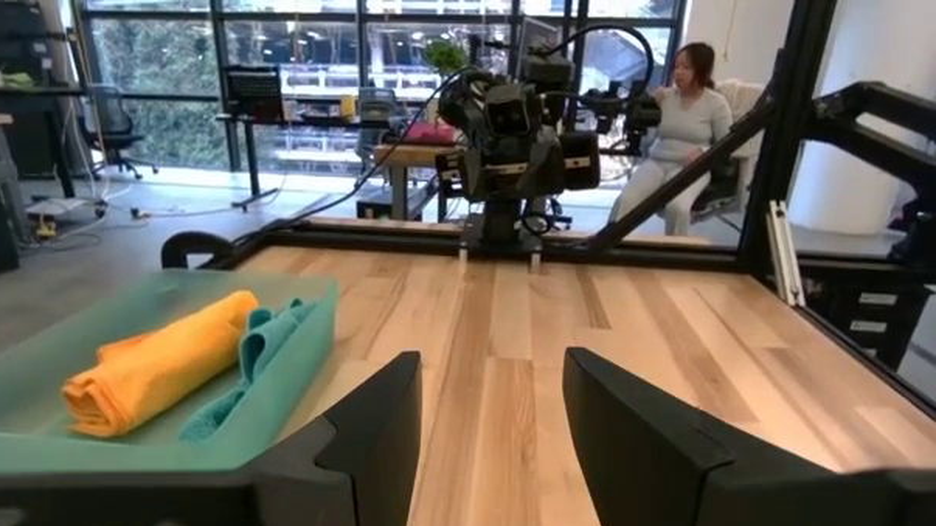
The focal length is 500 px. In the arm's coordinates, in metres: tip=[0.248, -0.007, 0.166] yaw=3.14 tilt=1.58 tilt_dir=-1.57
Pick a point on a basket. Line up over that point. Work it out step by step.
Basket: pixel (36, 393)
Spot straight below the gripper: below the image
Error right in the image ~ -0.314 m
Error up in the image ~ 0.232 m
Image right, in the arm's axes = (cos(yaw), sin(yaw)) = (cos(3.14), sin(3.14)) = (-1.000, 0.002)
Image up, in the arm's axes = (-sin(yaw), cos(yaw)) = (-0.002, -1.000)
Move = error right * image right + error up * image up = -0.314 * (-1.000, 0.002) + 0.232 * (-0.002, -1.000) = (0.314, -0.233) m
Goal = tip + move = (0.248, -0.007) + (0.314, -0.233) = (0.562, -0.240) m
Distance to move = sqrt(0.314**2 + (-0.233)**2) = 0.391 m
Lined up to begin with (within 0.02 m)? 0.391 >= 0.02, so no
